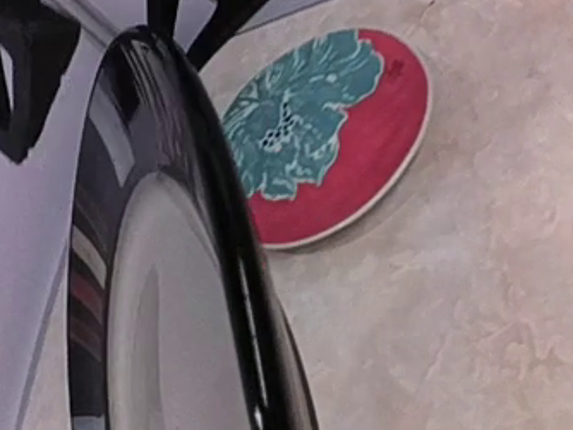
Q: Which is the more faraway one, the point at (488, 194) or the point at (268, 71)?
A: the point at (268, 71)
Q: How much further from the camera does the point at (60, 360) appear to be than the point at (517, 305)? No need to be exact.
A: 221 millimeters
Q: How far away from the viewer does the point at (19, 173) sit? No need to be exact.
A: 657 millimeters
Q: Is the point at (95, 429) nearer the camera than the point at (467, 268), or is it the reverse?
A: the point at (95, 429)
